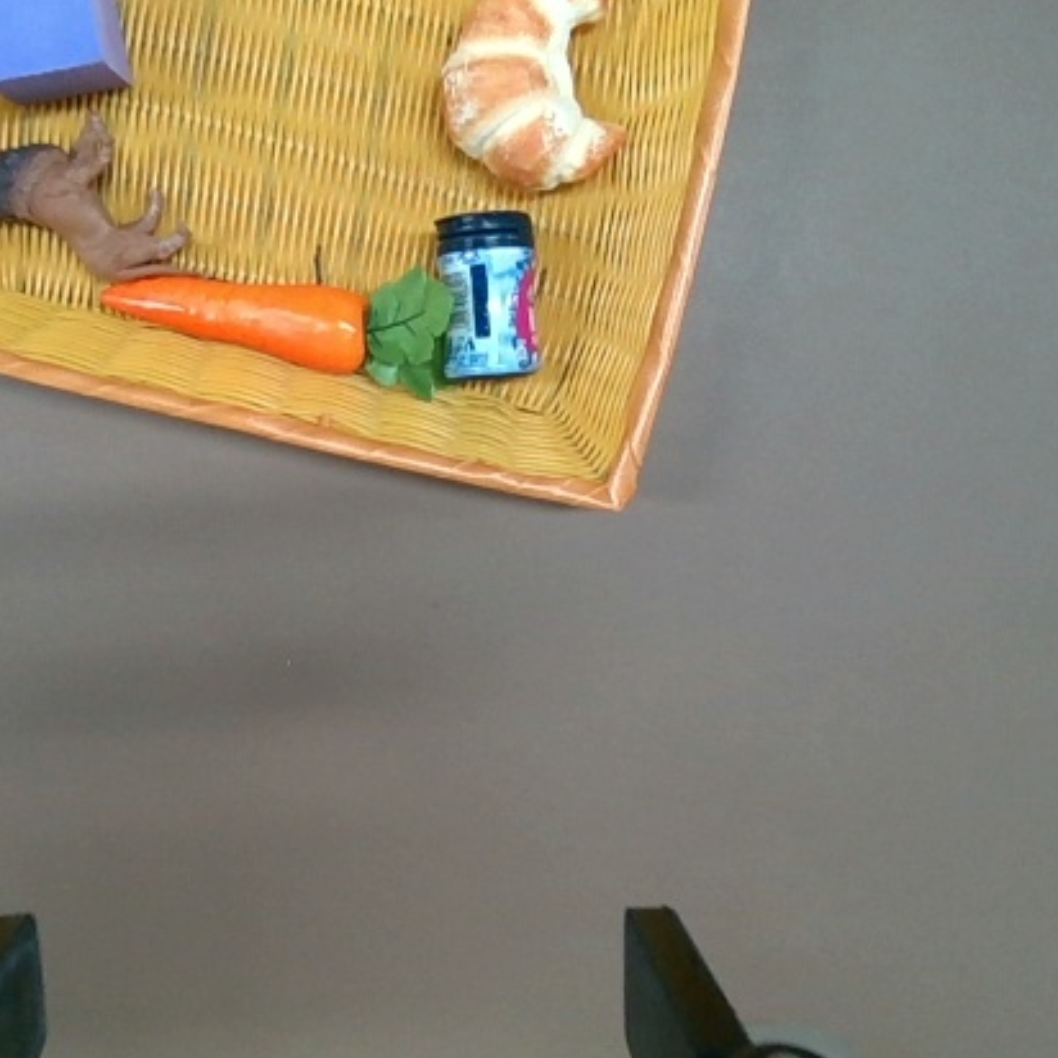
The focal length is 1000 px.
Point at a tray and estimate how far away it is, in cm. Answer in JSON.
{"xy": [278, 111], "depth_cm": 50.2}
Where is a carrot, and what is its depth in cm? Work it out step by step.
Pixel: (312, 327)
Edges: (111, 285), (365, 336)
Size in pixels = √((365 - 111)² + (336 - 285)²) = 259 px
True size ≈ 13.5 cm
Distance = focal length × true size / size in pixels = 1000 × 13.5 / 259 = 52.1 cm
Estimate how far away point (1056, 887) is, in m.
0.560
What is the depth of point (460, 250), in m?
0.476
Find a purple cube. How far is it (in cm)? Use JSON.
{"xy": [39, 1], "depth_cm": 43.9}
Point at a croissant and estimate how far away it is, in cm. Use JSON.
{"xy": [517, 121], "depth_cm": 45.7}
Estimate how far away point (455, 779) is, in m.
0.559
